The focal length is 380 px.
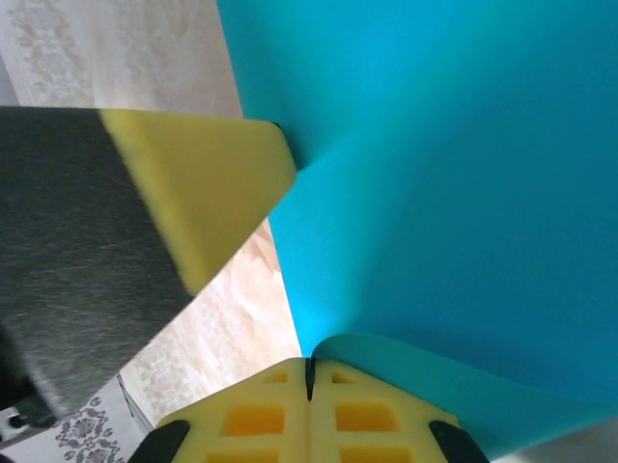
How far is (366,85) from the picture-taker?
0.075m

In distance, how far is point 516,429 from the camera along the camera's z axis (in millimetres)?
66

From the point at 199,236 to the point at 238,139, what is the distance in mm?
23

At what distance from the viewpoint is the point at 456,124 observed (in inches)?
2.54

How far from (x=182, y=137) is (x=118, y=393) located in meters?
0.679

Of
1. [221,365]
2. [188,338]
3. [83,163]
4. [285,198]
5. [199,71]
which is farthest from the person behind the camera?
[188,338]

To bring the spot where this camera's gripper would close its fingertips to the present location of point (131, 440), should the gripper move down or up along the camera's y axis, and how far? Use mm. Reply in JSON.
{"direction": "down", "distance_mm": 311}

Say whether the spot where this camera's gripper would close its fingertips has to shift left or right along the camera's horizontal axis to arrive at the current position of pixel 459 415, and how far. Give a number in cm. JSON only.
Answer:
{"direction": "right", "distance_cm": 2.6}

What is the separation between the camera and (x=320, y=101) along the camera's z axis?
0.282 ft

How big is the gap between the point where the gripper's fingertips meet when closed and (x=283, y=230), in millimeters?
41

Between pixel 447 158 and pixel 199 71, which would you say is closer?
pixel 447 158

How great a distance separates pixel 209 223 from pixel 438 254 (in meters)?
0.044

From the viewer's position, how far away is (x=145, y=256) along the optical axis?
0.065 m

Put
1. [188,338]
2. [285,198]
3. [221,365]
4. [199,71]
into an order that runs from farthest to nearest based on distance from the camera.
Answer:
1. [188,338]
2. [221,365]
3. [199,71]
4. [285,198]

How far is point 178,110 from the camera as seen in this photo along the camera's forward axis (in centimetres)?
14.7

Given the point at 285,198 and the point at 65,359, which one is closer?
the point at 65,359

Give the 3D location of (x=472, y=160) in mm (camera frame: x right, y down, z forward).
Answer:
(28, -13, 64)

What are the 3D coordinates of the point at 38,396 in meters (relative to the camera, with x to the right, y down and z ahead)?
(-0.045, 0.027, 0.062)

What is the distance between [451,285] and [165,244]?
0.054 m

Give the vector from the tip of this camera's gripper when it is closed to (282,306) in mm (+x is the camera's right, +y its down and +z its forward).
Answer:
(-10, -11, 40)

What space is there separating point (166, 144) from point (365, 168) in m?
0.040

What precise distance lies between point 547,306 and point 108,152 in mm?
76

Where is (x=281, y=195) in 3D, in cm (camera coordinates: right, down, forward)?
(-0.6, -0.9, 8.7)

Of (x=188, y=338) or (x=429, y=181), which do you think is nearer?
(x=429, y=181)

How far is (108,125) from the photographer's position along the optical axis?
61 mm

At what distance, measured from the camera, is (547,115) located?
0.178 feet

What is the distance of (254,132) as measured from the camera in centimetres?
8.2
